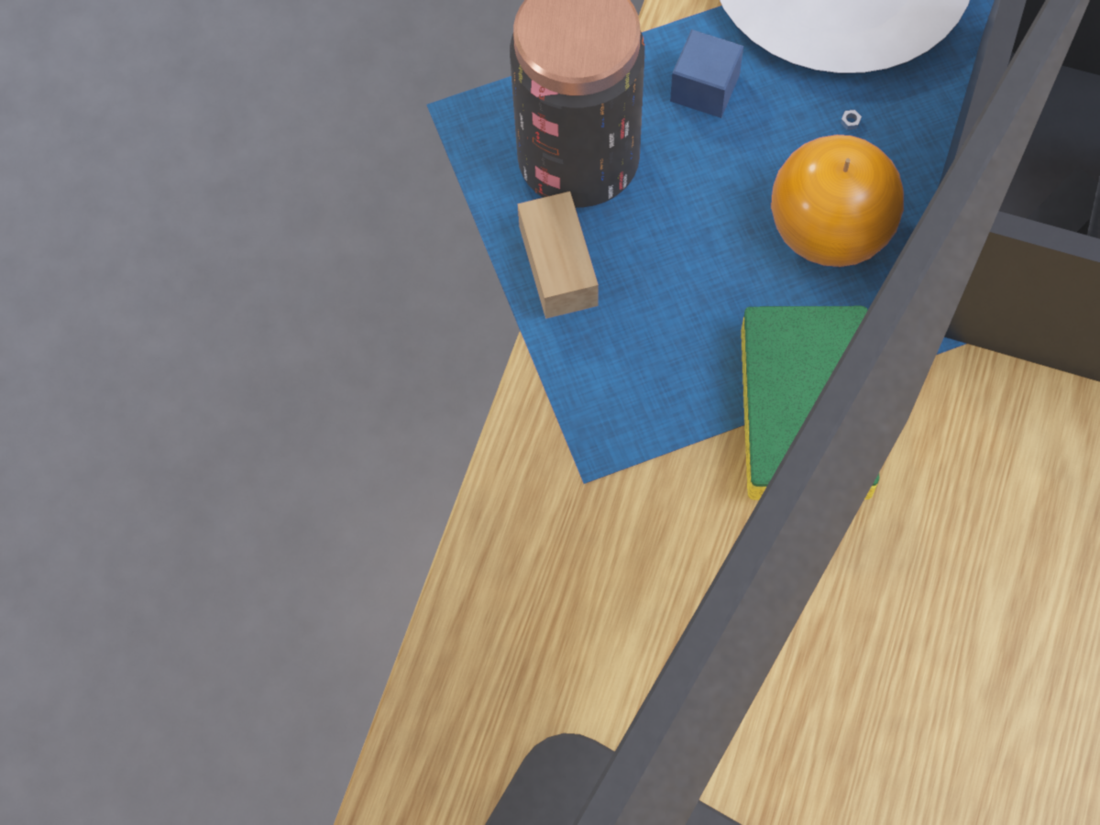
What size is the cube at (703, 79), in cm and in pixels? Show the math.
Real span ≈ 4.1 cm
Endpoints: (694, 108), (717, 37)
Span in the image = √((717 - 694)² + (108 - 37)²) = 75 px
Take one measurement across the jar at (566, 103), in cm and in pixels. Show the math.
Real span ≈ 6.7 cm
Endpoints: (513, 103), (642, 103)
Span in the image = 642 - 513 = 129 px
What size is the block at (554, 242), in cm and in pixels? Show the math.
Real span ≈ 6.5 cm
Endpoints: (542, 198), (574, 310)
Span in the image = √((574 - 542)² + (310 - 198)²) = 116 px
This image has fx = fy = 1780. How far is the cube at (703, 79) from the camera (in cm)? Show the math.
Depth = focal length × real span / span in the image = 1780 × 4.1 / 75 = 97.3 cm
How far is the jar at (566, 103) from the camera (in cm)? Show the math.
Depth = focal length × real span / span in the image = 1780 × 6.7 / 129 = 92.4 cm
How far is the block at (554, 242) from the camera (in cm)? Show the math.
Depth = focal length × real span / span in the image = 1780 × 6.5 / 116 = 99.7 cm
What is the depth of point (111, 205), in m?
1.97
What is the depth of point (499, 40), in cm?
204.2
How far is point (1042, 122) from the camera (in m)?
1.01
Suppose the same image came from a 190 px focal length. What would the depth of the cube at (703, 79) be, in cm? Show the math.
Depth = focal length × real span / span in the image = 190 × 4.1 / 75 = 10.4 cm
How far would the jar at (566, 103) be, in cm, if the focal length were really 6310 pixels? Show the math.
Depth = focal length × real span / span in the image = 6310 × 6.7 / 129 = 327.7 cm
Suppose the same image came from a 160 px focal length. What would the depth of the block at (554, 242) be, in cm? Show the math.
Depth = focal length × real span / span in the image = 160 × 6.5 / 116 = 9.0 cm
